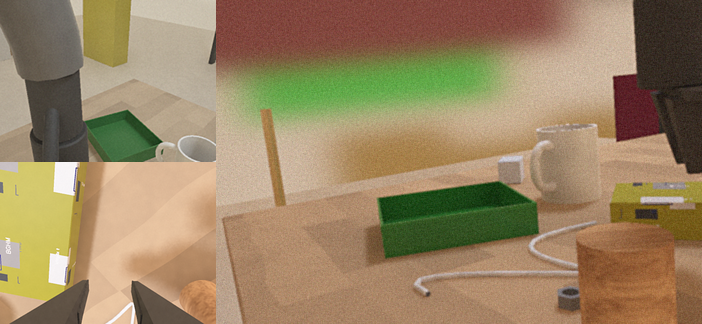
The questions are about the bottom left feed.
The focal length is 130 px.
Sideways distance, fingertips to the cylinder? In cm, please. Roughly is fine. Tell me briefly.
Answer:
From here, 9 cm to the right.
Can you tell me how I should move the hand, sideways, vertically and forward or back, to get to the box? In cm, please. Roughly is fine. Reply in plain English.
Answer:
6 cm to the left, 3 cm up and 4 cm forward from the fingertips.
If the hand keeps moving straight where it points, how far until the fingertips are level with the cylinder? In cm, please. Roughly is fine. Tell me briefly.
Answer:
4 cm more.
